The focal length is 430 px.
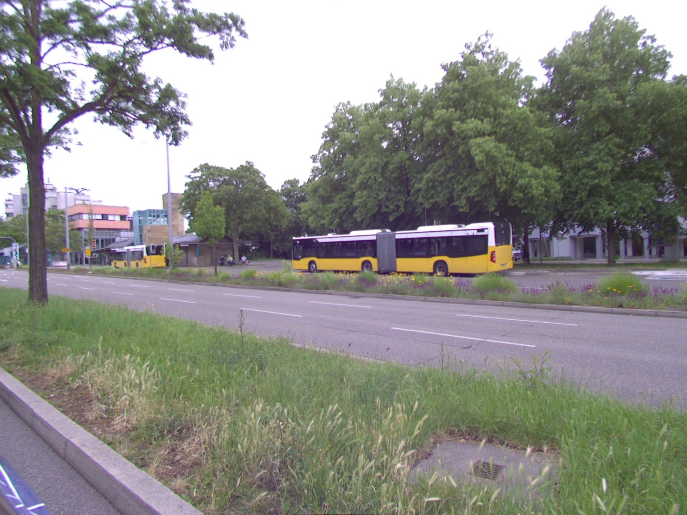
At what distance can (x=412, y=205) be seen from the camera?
1263 inches

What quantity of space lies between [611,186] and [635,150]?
4.27 m

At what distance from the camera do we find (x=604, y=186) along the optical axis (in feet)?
82.7

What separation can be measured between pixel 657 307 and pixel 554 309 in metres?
2.50

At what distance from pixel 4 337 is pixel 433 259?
21966 millimetres

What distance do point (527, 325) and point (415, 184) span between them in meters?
22.4

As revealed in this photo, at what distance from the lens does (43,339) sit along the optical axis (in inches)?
253

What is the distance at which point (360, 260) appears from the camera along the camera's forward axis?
30.4 m

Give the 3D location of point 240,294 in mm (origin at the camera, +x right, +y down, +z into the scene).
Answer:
(-4934, 1710, 20512)

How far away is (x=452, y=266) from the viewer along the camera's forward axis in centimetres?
2522

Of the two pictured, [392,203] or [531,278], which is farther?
[392,203]

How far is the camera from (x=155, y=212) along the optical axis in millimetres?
68876

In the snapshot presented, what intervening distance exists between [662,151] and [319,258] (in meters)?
23.3

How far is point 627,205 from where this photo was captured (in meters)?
25.0

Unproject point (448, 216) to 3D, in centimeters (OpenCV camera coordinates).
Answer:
(783, -294, 3190)

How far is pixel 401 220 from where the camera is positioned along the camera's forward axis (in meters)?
34.9

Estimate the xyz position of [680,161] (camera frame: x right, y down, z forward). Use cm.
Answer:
(1956, -541, 2498)

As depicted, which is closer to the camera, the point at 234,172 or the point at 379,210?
the point at 379,210

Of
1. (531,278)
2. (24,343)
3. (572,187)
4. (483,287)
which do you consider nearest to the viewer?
(24,343)

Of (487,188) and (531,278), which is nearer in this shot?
(531,278)

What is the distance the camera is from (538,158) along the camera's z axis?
26018mm

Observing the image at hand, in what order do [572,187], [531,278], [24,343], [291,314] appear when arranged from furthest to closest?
1. [572,187]
2. [531,278]
3. [291,314]
4. [24,343]

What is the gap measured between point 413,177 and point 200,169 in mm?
31250
